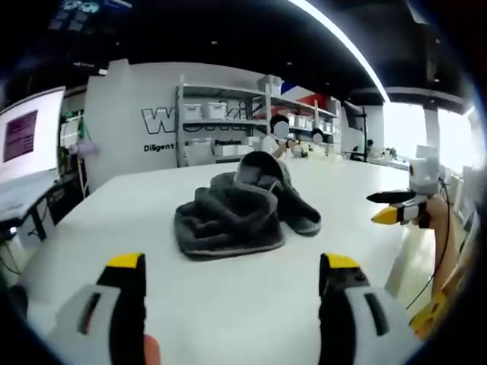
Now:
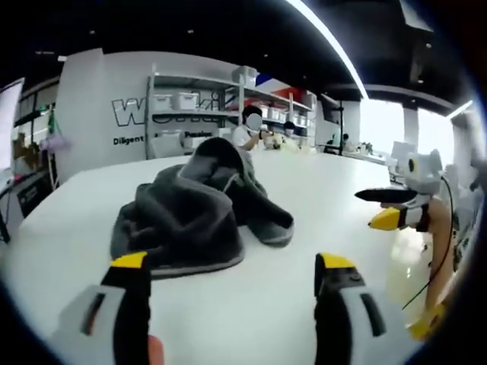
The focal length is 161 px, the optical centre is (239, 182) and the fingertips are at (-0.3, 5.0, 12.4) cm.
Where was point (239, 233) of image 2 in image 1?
[279, 225]
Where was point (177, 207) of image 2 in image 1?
[235, 205]
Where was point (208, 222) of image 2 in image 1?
[261, 215]
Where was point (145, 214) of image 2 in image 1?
[210, 210]
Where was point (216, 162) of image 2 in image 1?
[260, 171]
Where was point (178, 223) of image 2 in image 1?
[237, 217]
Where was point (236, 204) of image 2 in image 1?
[276, 204]
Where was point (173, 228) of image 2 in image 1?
[233, 220]
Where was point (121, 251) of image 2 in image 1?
[188, 239]
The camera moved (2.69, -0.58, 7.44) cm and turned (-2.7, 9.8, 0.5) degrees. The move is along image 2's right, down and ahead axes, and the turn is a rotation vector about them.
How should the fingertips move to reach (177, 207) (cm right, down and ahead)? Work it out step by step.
Match in image 1: (235, 205)
Lens distortion: too large to triangulate
Estimated depth: about 18.7 cm
Right of the camera: about -7.7 cm
Down from the camera: about 3.2 cm
From the fingertips = (right, down, depth) - fingertips = (-7.7, 3.2, 18.7) - (-0.3, 5.0, 12.4) = (-7.4, -1.8, 6.3) cm
Is that point where the fingertips would close? no
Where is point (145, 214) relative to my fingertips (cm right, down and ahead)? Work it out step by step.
Match in image 1: (210, 210)
Lens distortion: too large to triangulate
Estimated depth: about 18.2 cm
Right of the camera: about -12.4 cm
Down from the camera: about 4.3 cm
From the fingertips = (right, down, depth) - fingertips = (-12.4, 4.3, 18.2) - (-0.3, 5.0, 12.4) = (-12.1, -0.7, 5.8) cm
Is that point where the fingertips would close? no
